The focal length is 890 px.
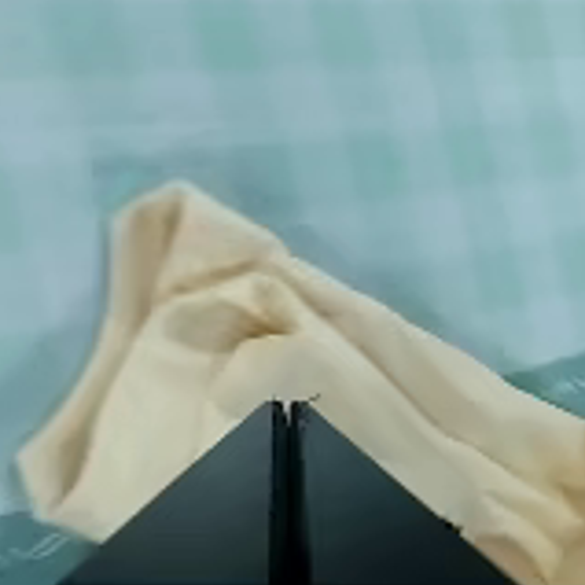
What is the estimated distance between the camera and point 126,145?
444 mm

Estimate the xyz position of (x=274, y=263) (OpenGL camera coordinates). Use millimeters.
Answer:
(-10, 16, -473)

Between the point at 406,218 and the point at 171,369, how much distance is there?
0.182 metres

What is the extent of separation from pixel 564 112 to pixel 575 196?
0.196 ft

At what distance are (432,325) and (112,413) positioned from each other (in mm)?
211

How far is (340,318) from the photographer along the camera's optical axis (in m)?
0.476

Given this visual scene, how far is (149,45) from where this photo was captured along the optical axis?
0.450 metres

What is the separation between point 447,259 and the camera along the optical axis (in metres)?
0.548

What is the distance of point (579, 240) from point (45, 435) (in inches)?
15.17

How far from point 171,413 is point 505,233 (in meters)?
0.265

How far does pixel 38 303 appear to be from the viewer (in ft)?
1.365

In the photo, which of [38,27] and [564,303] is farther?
[564,303]

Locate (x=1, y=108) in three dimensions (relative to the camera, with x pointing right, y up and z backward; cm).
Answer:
(-13.5, 8.6, -41.2)

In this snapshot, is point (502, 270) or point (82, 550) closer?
point (82, 550)

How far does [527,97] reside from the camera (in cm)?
59.7

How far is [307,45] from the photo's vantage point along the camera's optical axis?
1.647ft

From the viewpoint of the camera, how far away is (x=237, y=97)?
1.568ft

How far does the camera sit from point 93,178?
1.424ft

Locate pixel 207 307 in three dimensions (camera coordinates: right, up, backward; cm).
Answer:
(-4.3, -0.7, -44.8)

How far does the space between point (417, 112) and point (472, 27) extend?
0.259 feet
